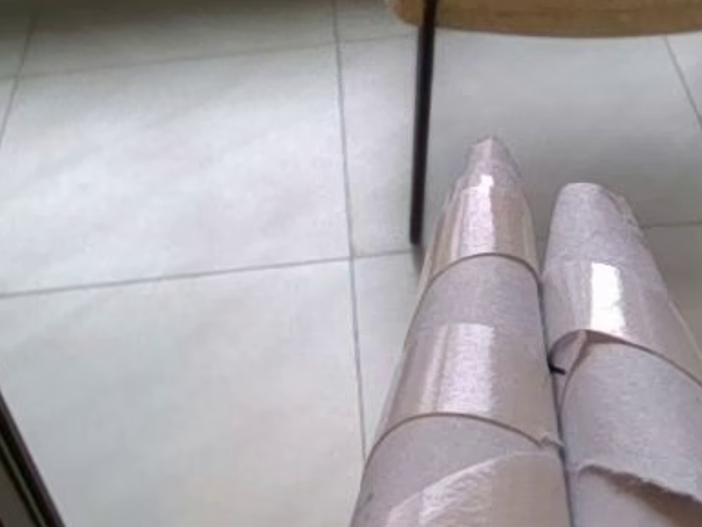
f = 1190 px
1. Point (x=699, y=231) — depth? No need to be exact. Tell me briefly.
1.7 m, roughly.
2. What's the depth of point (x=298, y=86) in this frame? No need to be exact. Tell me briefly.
Somewhere near 2.1 m.
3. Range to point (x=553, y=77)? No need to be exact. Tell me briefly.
Estimated at 2.0 m.
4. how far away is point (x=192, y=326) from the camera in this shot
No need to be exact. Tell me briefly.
1.7 m from the camera.
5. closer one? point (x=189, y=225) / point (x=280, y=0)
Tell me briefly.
Point (x=189, y=225) is the nearer one.
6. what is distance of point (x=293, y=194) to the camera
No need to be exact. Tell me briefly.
The depth is 1.9 m.
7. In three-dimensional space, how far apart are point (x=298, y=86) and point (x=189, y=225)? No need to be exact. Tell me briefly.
It comes to 0.4 m.
